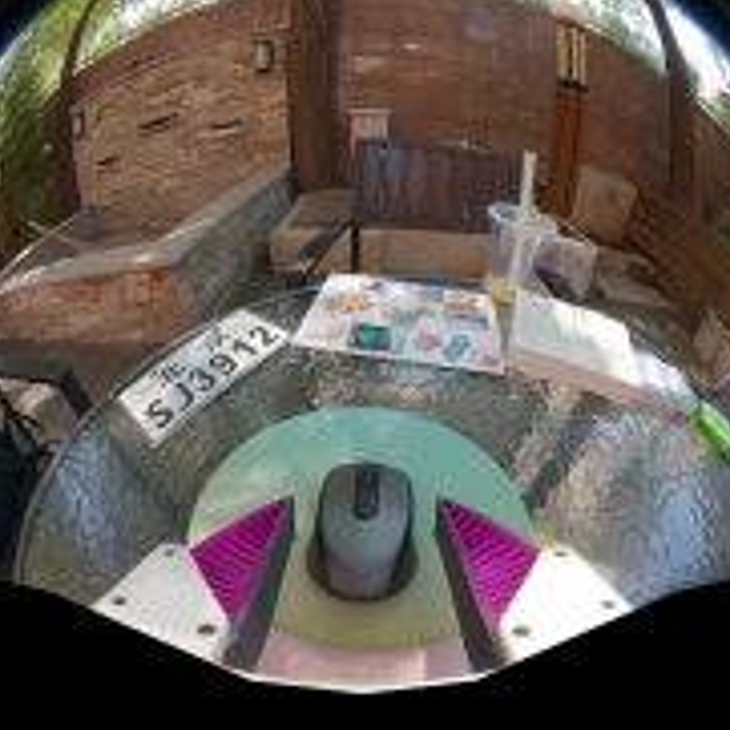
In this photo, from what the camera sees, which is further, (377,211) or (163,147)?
(163,147)

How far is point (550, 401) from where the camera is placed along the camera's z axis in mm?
295

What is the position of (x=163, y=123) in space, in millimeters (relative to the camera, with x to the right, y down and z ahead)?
(-1838, -2238, 2216)

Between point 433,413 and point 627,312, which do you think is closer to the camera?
point 433,413

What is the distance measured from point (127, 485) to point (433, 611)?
237mm

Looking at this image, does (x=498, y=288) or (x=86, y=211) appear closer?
(x=498, y=288)

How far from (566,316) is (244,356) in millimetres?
351

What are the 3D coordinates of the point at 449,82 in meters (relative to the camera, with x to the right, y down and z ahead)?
(0.721, -2.411, 2.194)

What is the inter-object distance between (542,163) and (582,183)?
1.381 ft

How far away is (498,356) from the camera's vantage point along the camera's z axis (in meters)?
0.336

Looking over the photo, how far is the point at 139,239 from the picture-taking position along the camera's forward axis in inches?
104.61

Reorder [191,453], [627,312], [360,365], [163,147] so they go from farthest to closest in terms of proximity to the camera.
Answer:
[163,147] > [627,312] > [360,365] > [191,453]

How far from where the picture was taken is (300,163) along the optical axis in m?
2.510

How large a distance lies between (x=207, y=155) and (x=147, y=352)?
2106mm

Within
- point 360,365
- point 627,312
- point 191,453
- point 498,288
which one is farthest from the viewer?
point 627,312

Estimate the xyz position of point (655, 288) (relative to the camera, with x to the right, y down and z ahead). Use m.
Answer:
(2.647, -0.721, 2.316)

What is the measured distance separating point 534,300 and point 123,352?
1.798 metres

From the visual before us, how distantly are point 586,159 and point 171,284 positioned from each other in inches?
138.33

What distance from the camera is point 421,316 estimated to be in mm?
388

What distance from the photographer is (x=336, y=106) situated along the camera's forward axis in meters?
2.426

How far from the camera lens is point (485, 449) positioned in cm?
25.8

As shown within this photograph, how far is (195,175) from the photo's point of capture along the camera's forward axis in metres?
2.612

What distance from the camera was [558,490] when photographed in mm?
227
